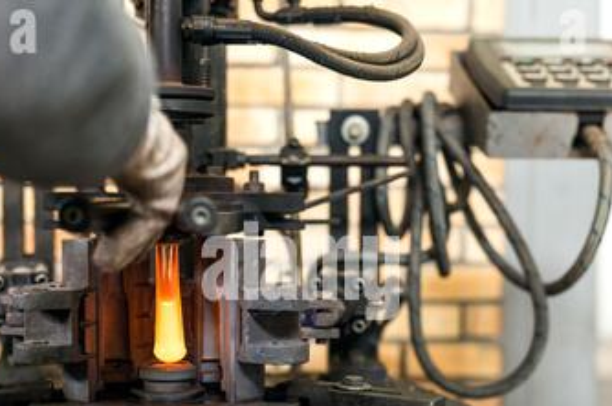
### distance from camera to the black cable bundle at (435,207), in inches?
The depth is 89.3 in.

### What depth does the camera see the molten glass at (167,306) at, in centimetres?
It's 192.9 cm away.

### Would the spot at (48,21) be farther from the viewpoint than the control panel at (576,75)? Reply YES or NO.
NO

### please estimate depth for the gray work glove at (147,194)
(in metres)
1.710 m from the camera.

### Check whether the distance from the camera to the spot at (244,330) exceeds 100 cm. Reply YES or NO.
YES

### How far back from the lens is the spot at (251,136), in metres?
Close to 2.714 m.

